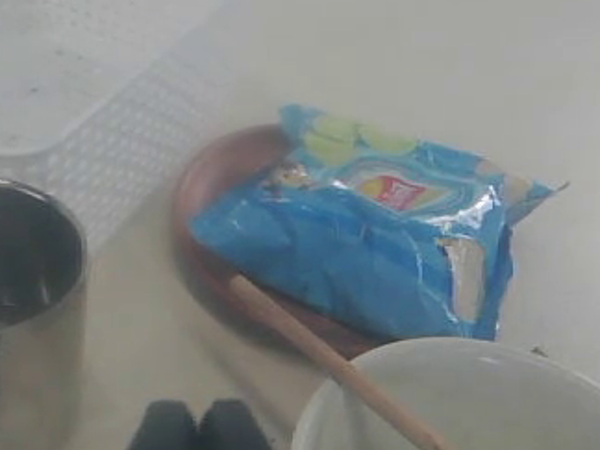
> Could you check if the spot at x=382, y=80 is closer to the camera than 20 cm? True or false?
false
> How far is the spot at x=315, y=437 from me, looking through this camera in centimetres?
26.6 cm
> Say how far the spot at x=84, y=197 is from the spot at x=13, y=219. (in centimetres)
5.1 cm
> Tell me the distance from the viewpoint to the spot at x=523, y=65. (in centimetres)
56.7 cm
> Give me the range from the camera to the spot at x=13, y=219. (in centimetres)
28.9 cm
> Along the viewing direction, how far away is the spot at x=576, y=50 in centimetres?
59.2 cm
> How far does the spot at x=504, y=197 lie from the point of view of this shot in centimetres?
36.8 cm
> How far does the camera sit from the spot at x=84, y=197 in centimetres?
33.8 cm
